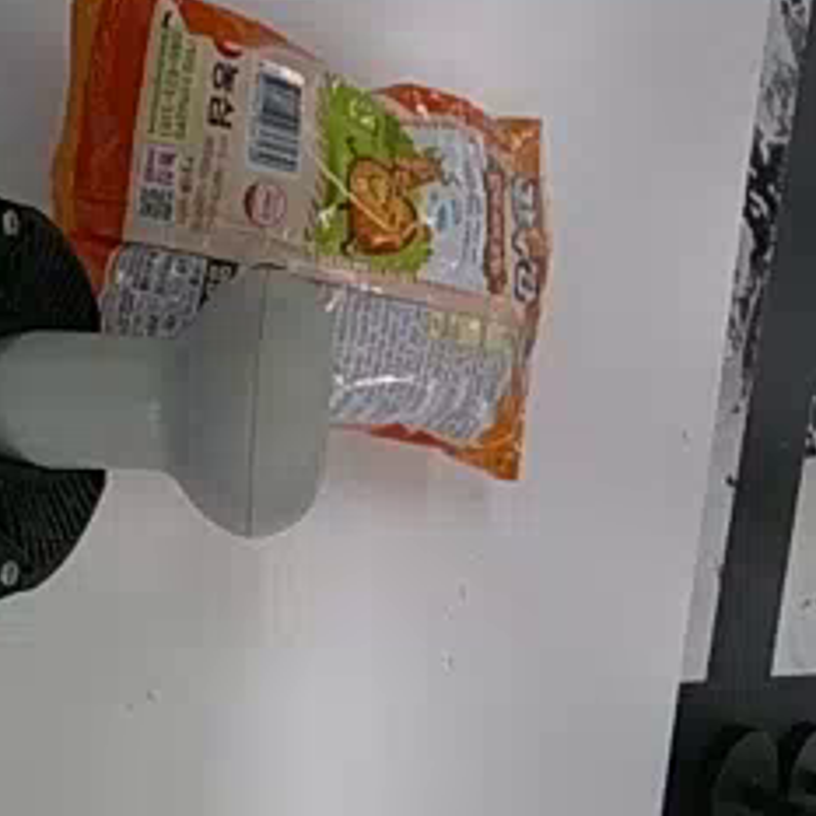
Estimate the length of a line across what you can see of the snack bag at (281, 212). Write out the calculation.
Physical size ≈ 20.5 cm
Edge pixels: (68, 131), (536, 309)
Size in the image = sqrt((536 - 68)^2 + (309 - 131)^2) = 501 px
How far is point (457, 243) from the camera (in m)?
0.30
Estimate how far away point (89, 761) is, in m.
0.30
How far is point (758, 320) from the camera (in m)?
1.94
